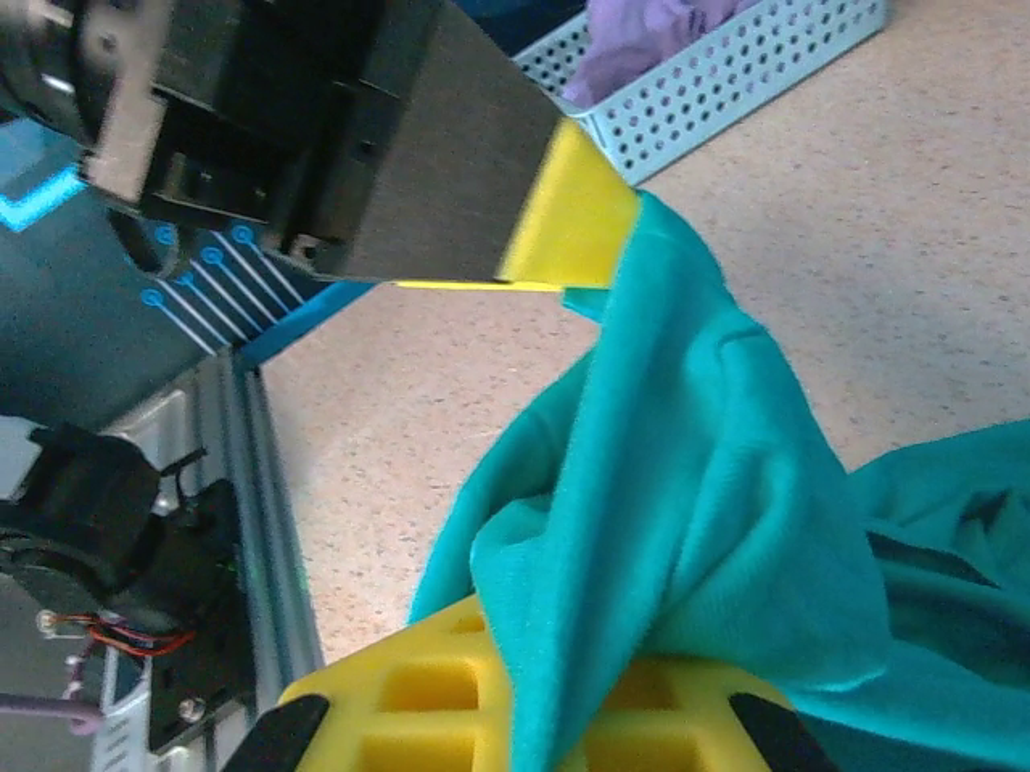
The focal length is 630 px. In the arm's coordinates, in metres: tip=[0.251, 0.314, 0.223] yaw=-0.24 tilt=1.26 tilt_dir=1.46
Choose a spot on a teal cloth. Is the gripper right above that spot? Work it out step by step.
Teal cloth: pixel (667, 505)
Where the gripper would land: below the picture
Error right in the picture ≈ 0.026 m
Error up in the picture ≈ 0.001 m
Picture right, in the arm's axes = (cos(yaw), sin(yaw)) = (cos(-0.24), sin(-0.24)) = (0.971, -0.238)
Picture up, in the arm's axes = (-sin(yaw), cos(yaw)) = (0.238, 0.971)
Move = error right × picture right + error up × picture up = 0.026 × (0.971, -0.238) + 0.001 × (0.238, 0.971) = (0.025, -0.005) m
Target = tip + move = (0.251, 0.314) + (0.025, -0.005) = (0.276, 0.309) m
Length of the move = √(0.025² + (-0.005)²) = 0.025 m
Lined up (within 0.02 m)? 0.025 ≥ 0.02, so no
